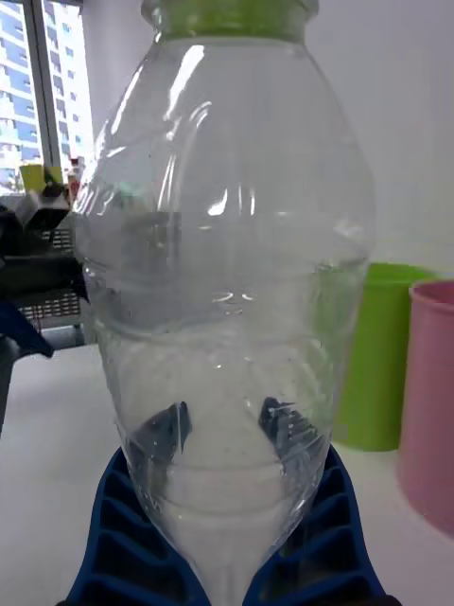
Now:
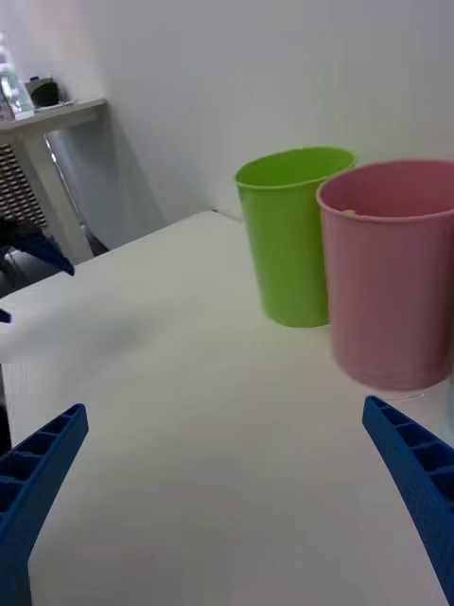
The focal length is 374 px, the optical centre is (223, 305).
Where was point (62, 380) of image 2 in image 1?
[68, 452]
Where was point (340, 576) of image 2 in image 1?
out of view
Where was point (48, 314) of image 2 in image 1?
[68, 381]
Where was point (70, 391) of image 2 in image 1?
[74, 467]
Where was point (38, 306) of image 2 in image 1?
[59, 371]
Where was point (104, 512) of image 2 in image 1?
out of view
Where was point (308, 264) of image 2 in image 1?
[379, 373]
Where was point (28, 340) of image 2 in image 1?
[40, 402]
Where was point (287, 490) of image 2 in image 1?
out of view
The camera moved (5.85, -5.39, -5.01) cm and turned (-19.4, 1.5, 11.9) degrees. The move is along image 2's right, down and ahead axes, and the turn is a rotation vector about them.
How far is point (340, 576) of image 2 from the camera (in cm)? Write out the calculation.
In image 1: out of view, so can't triangulate
Depth ≈ 29.9 cm
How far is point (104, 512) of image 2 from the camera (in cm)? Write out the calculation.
In image 1: out of view, so can't triangulate
Depth ≈ 38.3 cm
